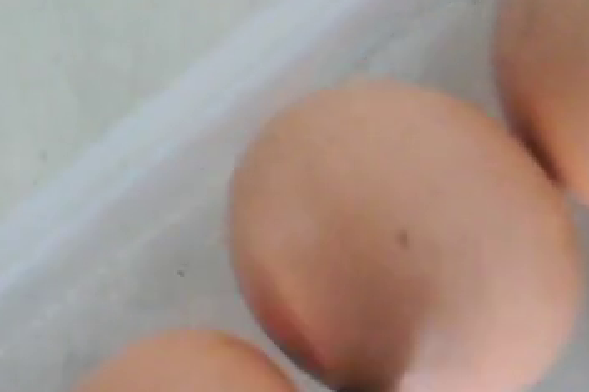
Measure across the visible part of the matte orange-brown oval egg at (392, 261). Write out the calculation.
Real size ≈ 4.3 cm
Opposite edges: (296, 358), (514, 140)
Size in the image = √((514 - 296)² + (358 - 140)²) = 308 px
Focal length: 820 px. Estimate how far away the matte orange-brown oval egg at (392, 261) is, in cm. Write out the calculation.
Depth = focal length · real size / size in the image = 820 · 4.3 / 308 = 11.4 cm
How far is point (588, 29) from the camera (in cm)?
10.5
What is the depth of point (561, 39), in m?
0.108
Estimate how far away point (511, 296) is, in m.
0.108
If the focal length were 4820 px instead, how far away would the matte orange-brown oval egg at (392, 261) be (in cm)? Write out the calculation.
Depth = focal length · real size / size in the image = 4820 · 4.3 / 308 = 67.3 cm
